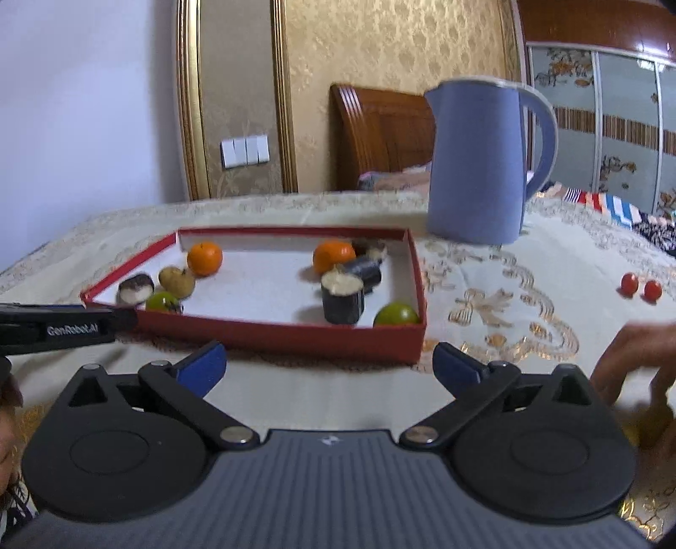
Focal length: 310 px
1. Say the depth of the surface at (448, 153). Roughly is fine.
About 39 cm
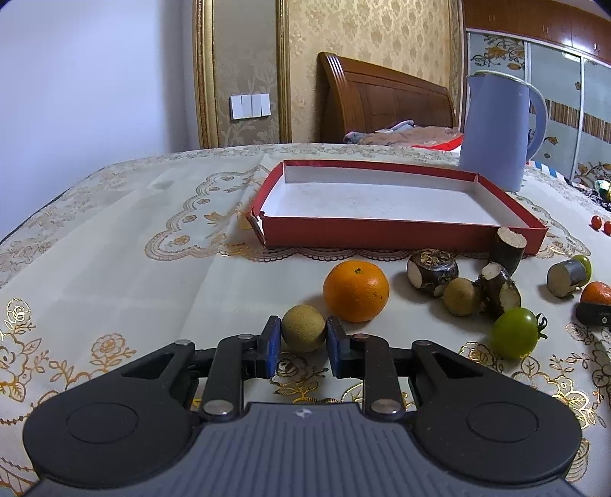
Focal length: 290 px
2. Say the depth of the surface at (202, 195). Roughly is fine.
About 39 cm
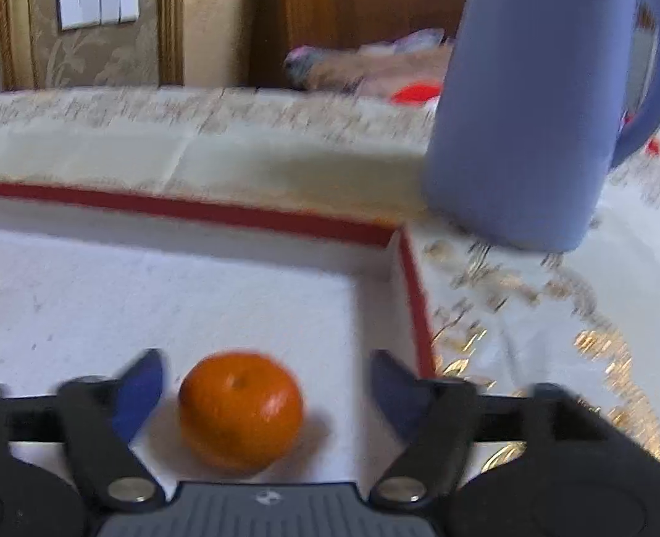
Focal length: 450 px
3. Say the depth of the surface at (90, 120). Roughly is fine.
About 41 cm
